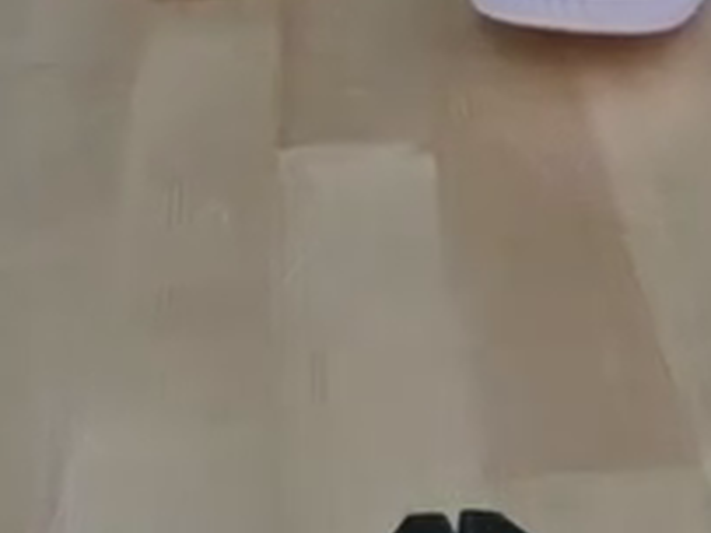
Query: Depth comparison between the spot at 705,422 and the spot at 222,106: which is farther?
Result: spot at 222,106
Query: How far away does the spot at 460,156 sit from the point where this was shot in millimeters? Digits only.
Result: 340
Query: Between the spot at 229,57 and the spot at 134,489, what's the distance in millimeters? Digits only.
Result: 185
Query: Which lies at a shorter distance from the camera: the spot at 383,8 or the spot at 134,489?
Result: spot at 134,489
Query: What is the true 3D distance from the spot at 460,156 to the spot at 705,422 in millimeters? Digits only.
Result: 118
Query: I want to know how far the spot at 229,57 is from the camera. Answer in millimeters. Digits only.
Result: 390
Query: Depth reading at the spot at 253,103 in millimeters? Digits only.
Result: 368
